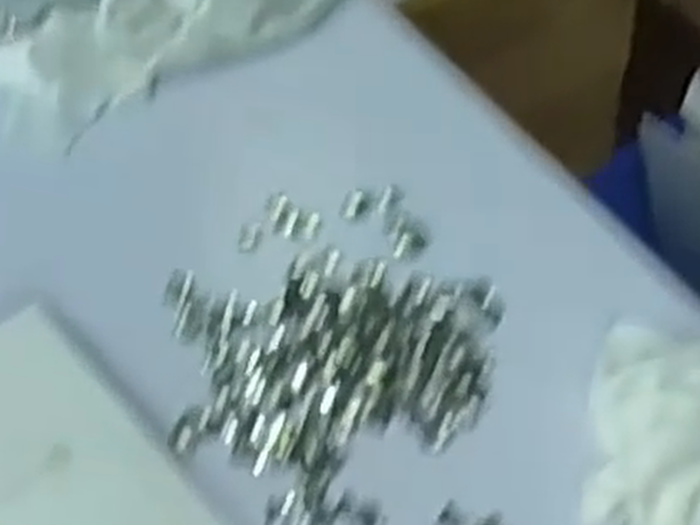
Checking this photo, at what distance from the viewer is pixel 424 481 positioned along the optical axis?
33.9cm

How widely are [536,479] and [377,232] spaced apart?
107 mm

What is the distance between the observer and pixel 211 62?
0.453 metres

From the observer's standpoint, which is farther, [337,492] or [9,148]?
[9,148]

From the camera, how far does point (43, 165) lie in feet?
1.405

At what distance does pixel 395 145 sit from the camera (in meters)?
0.432

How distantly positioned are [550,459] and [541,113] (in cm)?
45.4

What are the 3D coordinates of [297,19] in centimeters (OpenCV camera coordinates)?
(-2.2, -10.0, 46.5)

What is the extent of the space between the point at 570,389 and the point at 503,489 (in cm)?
3.9

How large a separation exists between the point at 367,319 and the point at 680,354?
97 millimetres

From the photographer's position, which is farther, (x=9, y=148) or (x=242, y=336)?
(x=9, y=148)

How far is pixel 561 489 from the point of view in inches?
13.16

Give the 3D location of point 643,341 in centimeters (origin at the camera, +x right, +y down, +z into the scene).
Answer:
(8.8, 2.3, 35.1)

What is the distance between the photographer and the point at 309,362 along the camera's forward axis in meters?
0.364

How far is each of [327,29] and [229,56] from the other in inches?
1.70

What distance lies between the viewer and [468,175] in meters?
0.419

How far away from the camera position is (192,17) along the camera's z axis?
45.1 cm

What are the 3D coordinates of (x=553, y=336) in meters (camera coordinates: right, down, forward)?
(0.064, 0.023, 0.366)

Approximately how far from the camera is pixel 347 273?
38.6cm

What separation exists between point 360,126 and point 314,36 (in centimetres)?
5.3
